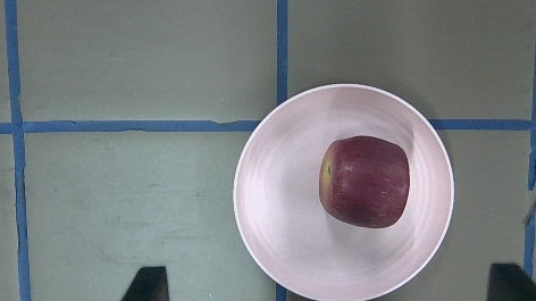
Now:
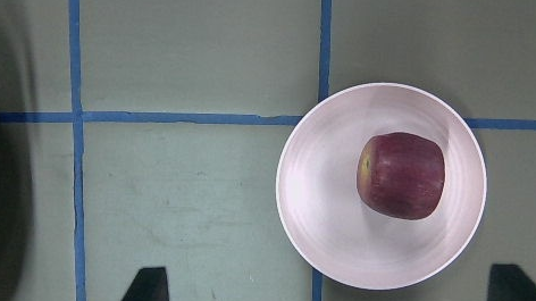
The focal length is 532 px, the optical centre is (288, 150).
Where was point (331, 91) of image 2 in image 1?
[289, 94]
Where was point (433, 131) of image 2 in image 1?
[397, 133]
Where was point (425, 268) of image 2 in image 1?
[393, 278]
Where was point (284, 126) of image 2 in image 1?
[241, 132]
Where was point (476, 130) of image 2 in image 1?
[441, 131]
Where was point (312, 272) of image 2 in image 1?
[275, 287]
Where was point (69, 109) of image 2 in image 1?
[8, 120]
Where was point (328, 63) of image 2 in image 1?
[286, 64]
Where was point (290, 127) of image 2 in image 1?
[247, 133]
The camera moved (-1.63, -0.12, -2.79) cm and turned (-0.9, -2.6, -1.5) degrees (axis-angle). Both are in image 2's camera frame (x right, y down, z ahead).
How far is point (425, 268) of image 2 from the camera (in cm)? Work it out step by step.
Same point in image 1: (393, 278)
Lens distortion: small
Without the rotation = (393, 278) rotated by (0.9, 2.6, 1.5) degrees = (415, 273)
Disparity in x = 415 - 425 = -10 px
Pixels from centre = 415 - 288 = 127 px
Depth = (focal length * move right - pixels from centre * move ahead) / disparity = (532 * (-1.63) - 127 * (-2.79)) / (-10) = (-867.16 - (-354.33)) / (-10) = -512.83 / (-10) = 51.3 cm
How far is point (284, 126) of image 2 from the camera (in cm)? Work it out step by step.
Same point in image 1: (241, 132)
Lens distortion: small
Without the rotation = (241, 132) rotated by (0.9, 2.6, 1.5) degrees = (266, 123)
Disparity in x = 266 - 284 = -18 px
Pixels from centre = 266 - 288 = -22 px
Depth = (focal length * move right - pixels from centre * move ahead) / disparity = (532 * (-1.63) - (-22) * (-2.79)) / (-18) = (-867.16 - 61.38) / (-18) = -928.54 / (-18) = 51.6 cm
